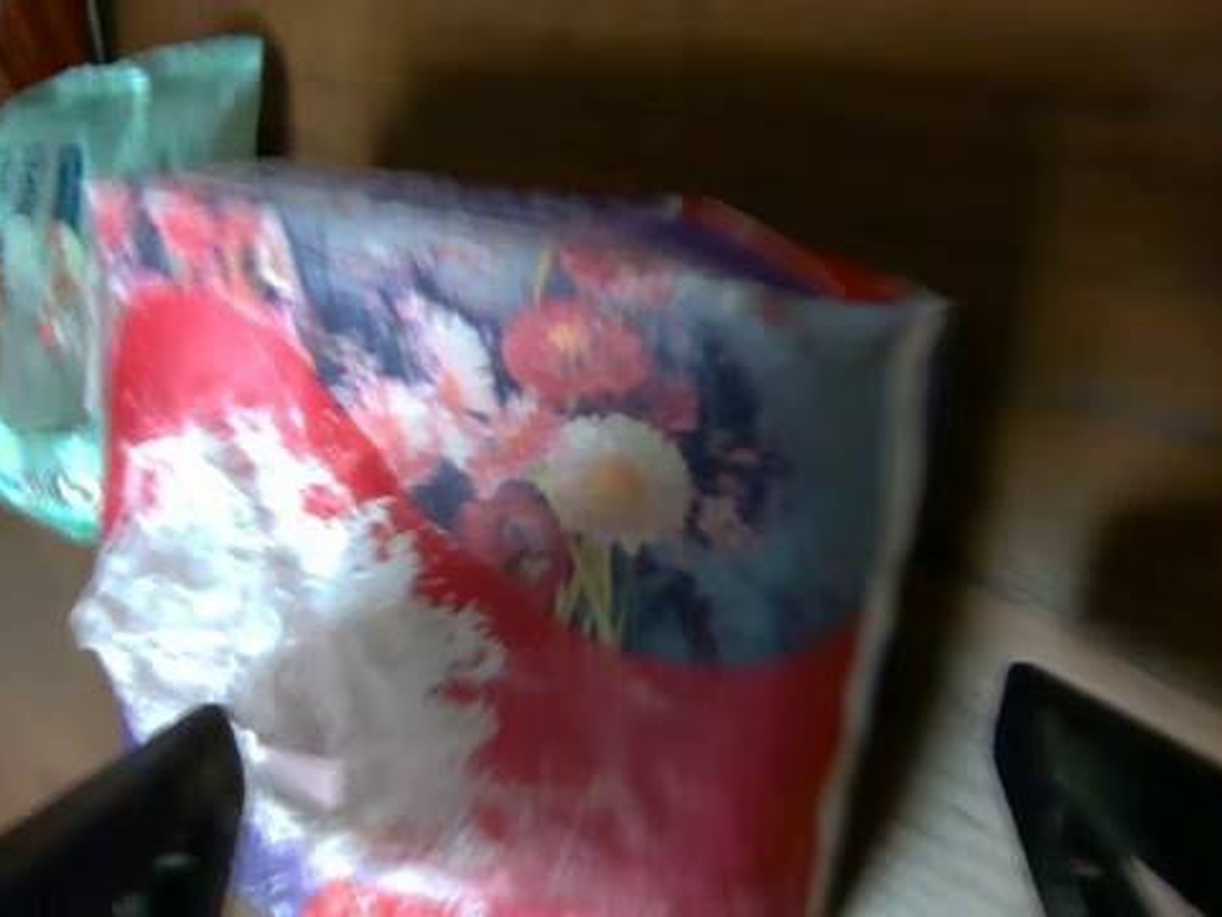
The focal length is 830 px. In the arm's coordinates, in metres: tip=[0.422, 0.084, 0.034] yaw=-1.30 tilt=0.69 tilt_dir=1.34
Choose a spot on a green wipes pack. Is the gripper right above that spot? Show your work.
Green wipes pack: at (156, 113)
Where the gripper would land: (591, 758)
Offset right in the image ≈ -0.124 m
Offset up in the image ≈ 0.096 m
Image right, in the arm's axes = (cos(yaw), sin(yaw)) = (cos(-1.30), sin(-1.30)) = (0.267, -0.964)
Image up, in the arm's axes = (-sin(yaw), cos(yaw)) = (0.964, 0.267)
Move = offset right * image right + offset up * image up = -0.124 * (0.267, -0.964) + 0.096 * (0.964, 0.267) = (0.059, 0.145) m
Goal = tip + move = (0.422, 0.084) + (0.059, 0.145) = (0.481, 0.229) m
Distance to move = sqrt(0.059^2 + 0.145^2) = 0.157 m
Lined up (within 0.02 m)? 0.157 >= 0.02, so no
